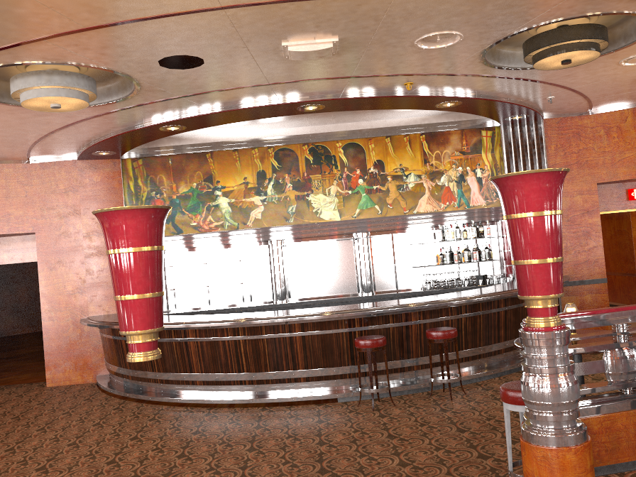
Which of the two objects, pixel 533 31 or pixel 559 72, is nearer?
pixel 533 31

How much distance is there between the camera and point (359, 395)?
7.24m

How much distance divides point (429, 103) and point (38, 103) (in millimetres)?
4687

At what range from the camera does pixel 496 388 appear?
23.7 ft

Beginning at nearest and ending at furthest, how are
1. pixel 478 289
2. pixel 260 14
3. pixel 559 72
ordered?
pixel 260 14 → pixel 559 72 → pixel 478 289

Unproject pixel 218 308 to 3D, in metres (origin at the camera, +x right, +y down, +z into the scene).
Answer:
(-1.60, 1.13, 10.15)

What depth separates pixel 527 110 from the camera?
9.24 meters

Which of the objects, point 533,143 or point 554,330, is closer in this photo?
point 554,330

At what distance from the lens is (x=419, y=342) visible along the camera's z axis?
753 centimetres

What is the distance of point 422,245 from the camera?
10535 mm

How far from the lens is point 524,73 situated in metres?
7.36

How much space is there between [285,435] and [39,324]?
17468 millimetres

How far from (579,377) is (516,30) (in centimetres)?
319

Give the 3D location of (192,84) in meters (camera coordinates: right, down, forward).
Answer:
(-1.32, -1.62, 6.61)

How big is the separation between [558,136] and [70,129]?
7353mm

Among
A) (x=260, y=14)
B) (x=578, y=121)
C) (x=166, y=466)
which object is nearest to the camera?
(x=260, y=14)

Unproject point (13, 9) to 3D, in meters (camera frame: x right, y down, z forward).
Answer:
(-2.13, -1.60, 4.37)

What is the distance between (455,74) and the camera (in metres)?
7.13

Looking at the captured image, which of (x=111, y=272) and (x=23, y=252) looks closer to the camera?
(x=111, y=272)

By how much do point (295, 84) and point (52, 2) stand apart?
3.08 meters

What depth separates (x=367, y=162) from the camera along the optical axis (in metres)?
10.4

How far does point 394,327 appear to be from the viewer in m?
7.43

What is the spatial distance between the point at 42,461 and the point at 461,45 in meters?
5.62
